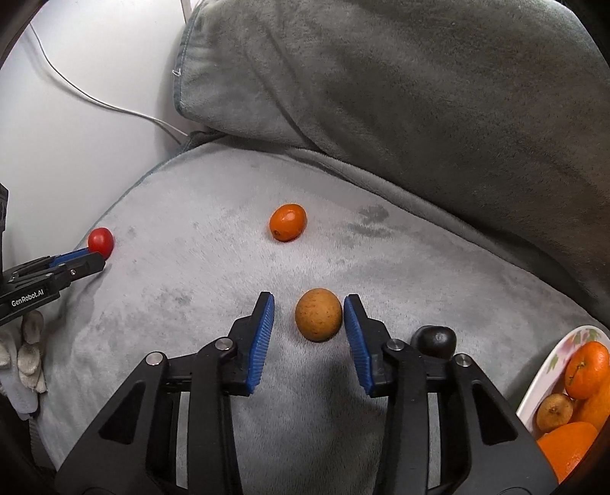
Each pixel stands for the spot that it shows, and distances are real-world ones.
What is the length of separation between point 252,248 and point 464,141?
16.1 centimetres

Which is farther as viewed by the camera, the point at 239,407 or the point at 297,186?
the point at 297,186

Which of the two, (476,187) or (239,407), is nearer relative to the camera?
(239,407)

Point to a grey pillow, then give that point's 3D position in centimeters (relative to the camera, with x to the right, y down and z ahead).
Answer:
[381,95], at (5.0, -9.6, 12.9)

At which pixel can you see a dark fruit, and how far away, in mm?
(435, 341), 92 mm

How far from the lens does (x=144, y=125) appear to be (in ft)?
0.746

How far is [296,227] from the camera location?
162 millimetres

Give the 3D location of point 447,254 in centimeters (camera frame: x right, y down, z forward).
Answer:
(9.9, 1.0, 14.5)

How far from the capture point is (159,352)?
66mm

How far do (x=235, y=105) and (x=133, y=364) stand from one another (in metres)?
0.258

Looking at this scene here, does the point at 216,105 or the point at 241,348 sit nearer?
the point at 241,348

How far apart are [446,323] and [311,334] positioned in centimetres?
8.1

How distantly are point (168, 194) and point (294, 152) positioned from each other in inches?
5.66

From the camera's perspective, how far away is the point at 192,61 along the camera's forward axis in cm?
18.6

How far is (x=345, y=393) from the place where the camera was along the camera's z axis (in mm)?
101

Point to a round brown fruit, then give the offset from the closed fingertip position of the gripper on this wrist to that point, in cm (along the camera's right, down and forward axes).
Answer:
(318, 314), offset (0.5, 0.0, -1.7)

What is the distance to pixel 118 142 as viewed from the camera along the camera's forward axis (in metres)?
0.207

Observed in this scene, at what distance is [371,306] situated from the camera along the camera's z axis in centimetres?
13.0

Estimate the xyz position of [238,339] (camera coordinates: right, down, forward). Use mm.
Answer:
(-26, 38, 82)

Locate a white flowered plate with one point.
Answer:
(549,366)

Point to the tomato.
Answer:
[101, 241]

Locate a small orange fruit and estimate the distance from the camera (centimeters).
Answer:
(288, 222), 16.0 centimeters

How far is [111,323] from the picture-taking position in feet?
0.423
